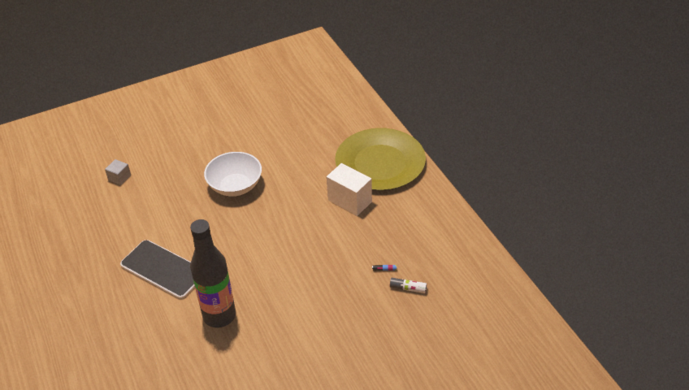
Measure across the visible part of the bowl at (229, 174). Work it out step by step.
Actual size ≈ 11.3 cm
Endpoints: (204, 174), (260, 174)
Apparent size = 260 - 204 = 56 px
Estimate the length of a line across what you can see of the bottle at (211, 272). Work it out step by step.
Actual size ≈ 5.9 cm
Endpoints: (192, 277), (227, 269)
Apparent size = sqrt((227 - 192)^2 + (277 - 269)^2) = 36 px
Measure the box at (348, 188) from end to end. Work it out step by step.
Actual size ≈ 10.3 cm
Endpoints: (326, 176), (371, 201)
Apparent size = sqrt((371 - 326)^2 + (201 - 176)^2) = 51 px
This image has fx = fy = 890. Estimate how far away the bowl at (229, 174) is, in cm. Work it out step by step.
Depth = focal length * actual size / apparent size = 890 * 11.3 / 56 = 179.6 cm
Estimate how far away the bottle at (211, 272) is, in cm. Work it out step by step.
Depth = focal length * actual size / apparent size = 890 * 5.9 / 36 = 145.9 cm
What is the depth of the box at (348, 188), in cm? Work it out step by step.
Depth = focal length * actual size / apparent size = 890 * 10.3 / 51 = 179.7 cm
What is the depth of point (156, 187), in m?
1.814
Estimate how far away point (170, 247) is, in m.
1.697
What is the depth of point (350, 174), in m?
1.726
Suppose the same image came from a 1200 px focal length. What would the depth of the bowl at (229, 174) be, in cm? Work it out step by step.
Depth = focal length * actual size / apparent size = 1200 * 11.3 / 56 = 242.1 cm
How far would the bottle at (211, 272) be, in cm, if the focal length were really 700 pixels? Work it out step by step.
Depth = focal length * actual size / apparent size = 700 * 5.9 / 36 = 114.7 cm
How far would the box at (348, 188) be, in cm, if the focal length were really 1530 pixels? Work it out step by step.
Depth = focal length * actual size / apparent size = 1530 * 10.3 / 51 = 309.0 cm
